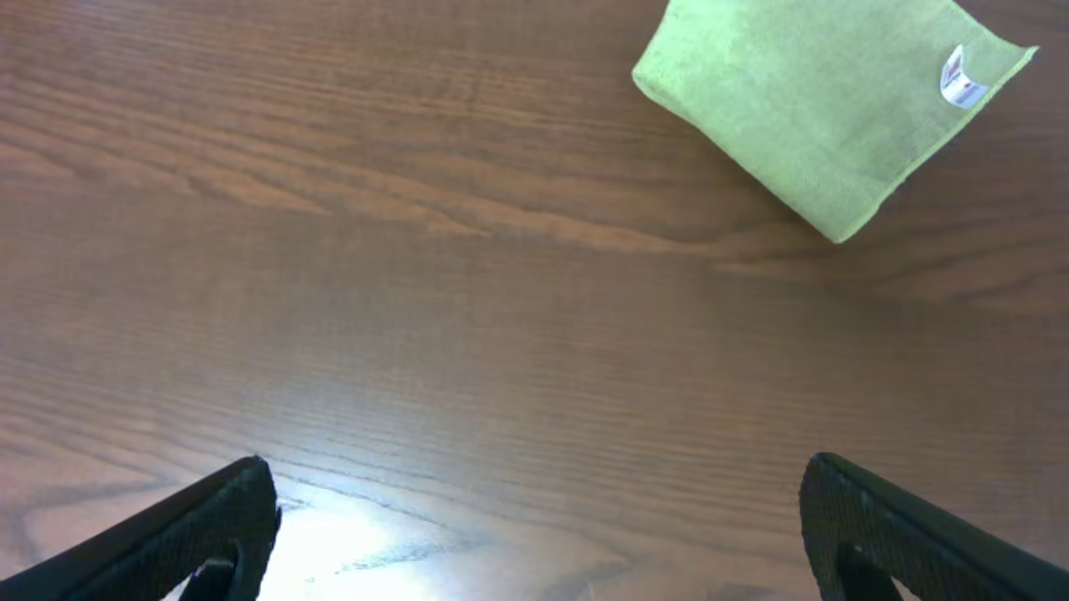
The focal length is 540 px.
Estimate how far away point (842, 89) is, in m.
0.338
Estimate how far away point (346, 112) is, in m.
0.363
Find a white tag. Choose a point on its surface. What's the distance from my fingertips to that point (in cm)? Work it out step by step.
Where the fingertips would meet: at (528, 496), depth ≈ 9.5 cm
White tag: at (956, 75), depth ≈ 34.1 cm
Ahead = object depth − fingertip depth = 34.1 − 9.5 = 24.6 cm
Right of the fingertips ≈ 27.1 cm
Down from the fingertips ≈ -17.6 cm
Distance = √(ahead² + right² + down²) = √(24.6² + 27.1² + (-17.6)²) = 40.6 cm
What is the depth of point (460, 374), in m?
0.331
